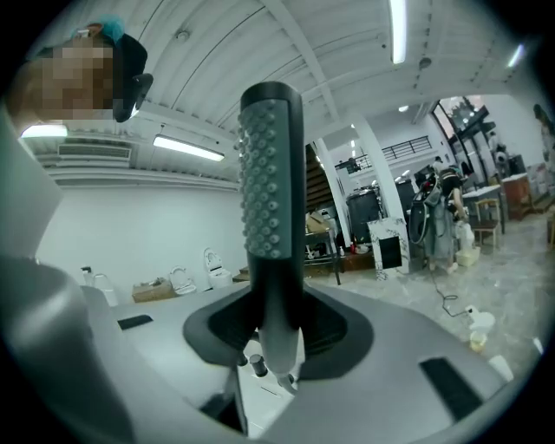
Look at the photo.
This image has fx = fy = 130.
In terms of distance to the camera, between point (369, 179) and point (385, 194) the larger belongs to point (369, 179).
Of point (388, 268) and point (360, 182), the more distant from the viewpoint is point (360, 182).
The real-world distance between point (369, 179) and point (369, 128) is approximately 5.82 m.
Comparing point (374, 126) and point (369, 128), the more distant object is point (374, 126).
The z-distance from the camera to point (177, 235) is 2.24 m.
In the real scene, point (177, 235) and point (385, 194) are separated by 3.80 m, point to point.
